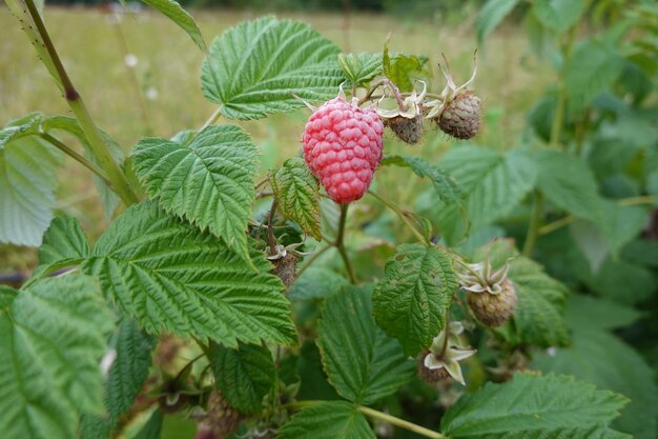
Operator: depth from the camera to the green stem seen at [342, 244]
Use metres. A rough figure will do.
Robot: 0.23 metres, roughly.
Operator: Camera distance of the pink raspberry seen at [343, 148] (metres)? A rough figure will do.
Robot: 0.18 metres.
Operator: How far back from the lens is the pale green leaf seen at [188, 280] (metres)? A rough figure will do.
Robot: About 0.18 metres.
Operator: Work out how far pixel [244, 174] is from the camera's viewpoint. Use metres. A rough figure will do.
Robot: About 0.18 metres from the camera.
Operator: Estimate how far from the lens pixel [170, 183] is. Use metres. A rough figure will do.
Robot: It's roughly 0.18 metres from the lens.
